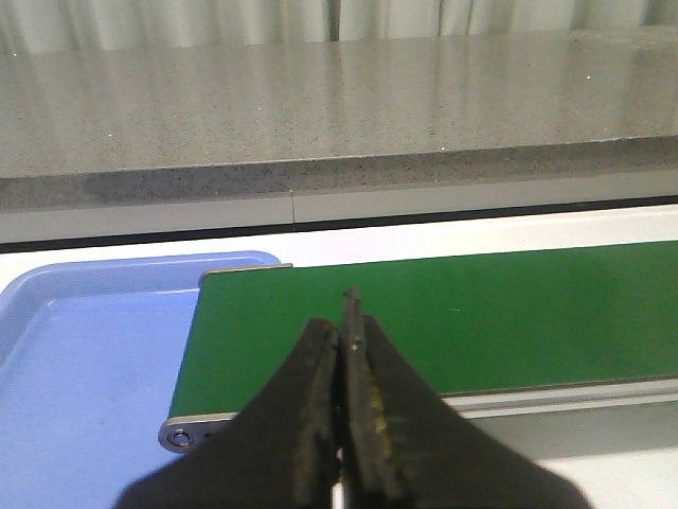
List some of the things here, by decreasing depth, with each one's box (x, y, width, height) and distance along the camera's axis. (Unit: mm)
1. blue plastic tray: [0, 251, 280, 258], 453 mm
2. green board: [170, 242, 508, 175], 378 mm

